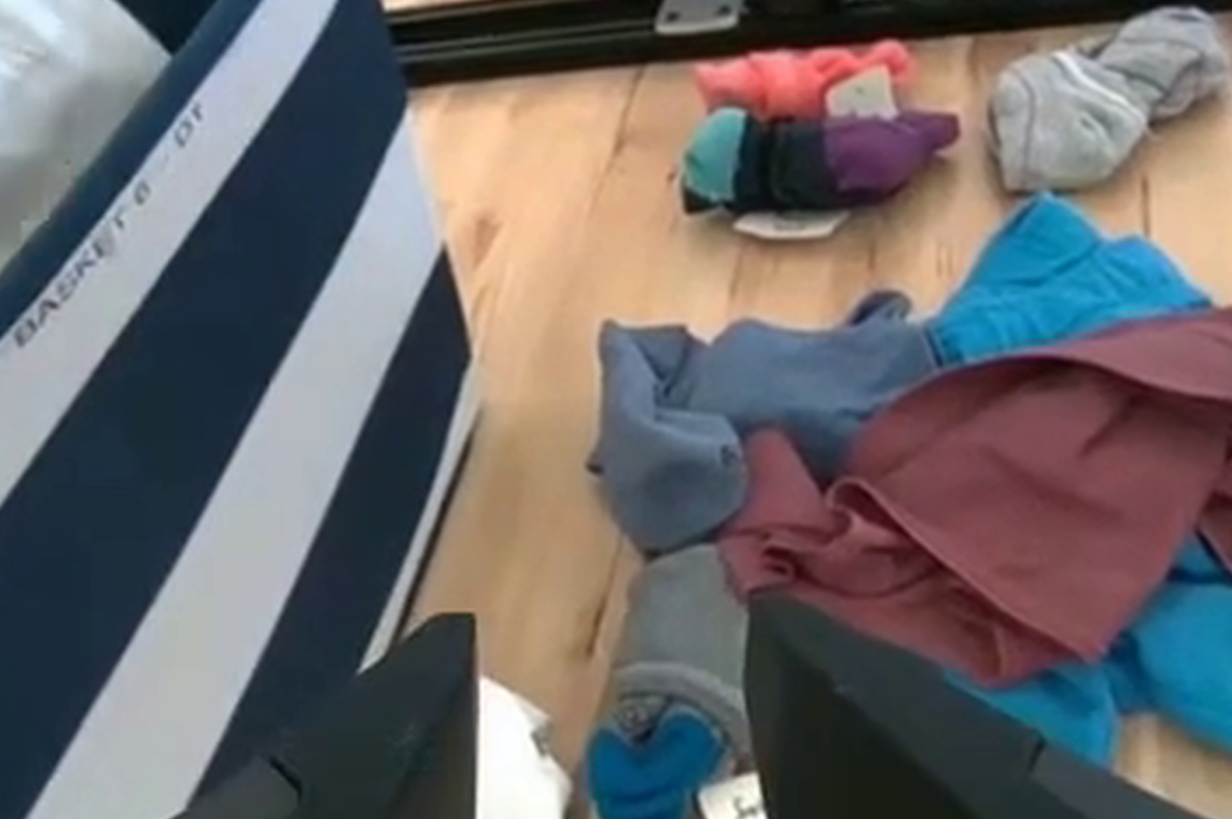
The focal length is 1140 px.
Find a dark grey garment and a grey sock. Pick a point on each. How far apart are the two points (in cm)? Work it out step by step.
Dark grey garment: at (694, 390), depth ≈ 47.2 cm
Grey sock: at (1076, 103), depth ≈ 53.0 cm
Gap across the image ≈ 23.6 cm
Depth gap = 53.0 − 47.2 = 5.8 cm
Distance = √(gap across the image² + depth gap²) = √(23.6² + 5.8²) = 24.3 cm
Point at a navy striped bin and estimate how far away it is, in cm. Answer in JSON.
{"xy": [89, 568], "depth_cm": 28.9}
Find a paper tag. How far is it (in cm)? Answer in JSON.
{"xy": [733, 813], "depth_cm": 38.6}
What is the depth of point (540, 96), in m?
0.727
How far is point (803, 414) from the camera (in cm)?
43.9
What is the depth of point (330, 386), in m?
0.397
